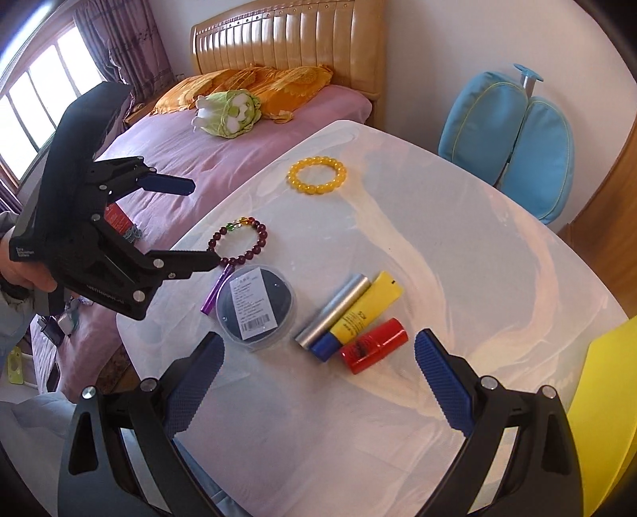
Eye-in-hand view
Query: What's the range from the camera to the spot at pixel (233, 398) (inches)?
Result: 7 inches
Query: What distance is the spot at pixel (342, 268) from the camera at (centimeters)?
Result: 24 centimeters
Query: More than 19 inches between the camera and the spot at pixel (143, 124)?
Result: Yes
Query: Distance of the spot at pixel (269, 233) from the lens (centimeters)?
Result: 27 centimeters
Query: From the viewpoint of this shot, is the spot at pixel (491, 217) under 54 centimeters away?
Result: Yes
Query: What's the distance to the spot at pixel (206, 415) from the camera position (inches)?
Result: 7 inches
